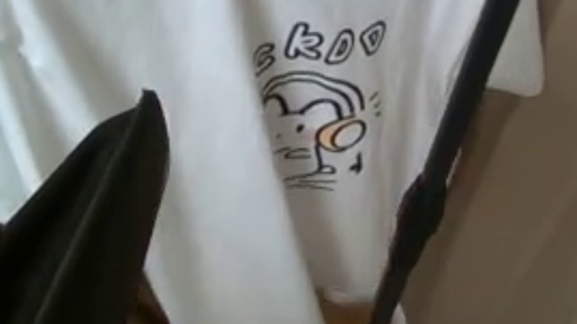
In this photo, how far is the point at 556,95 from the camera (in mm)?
836

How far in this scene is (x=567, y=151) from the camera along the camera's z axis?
0.88 meters

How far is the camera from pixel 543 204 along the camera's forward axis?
3.160 feet

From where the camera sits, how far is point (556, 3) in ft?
2.48

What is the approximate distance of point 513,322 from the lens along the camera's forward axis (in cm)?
113.8

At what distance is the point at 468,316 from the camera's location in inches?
46.86
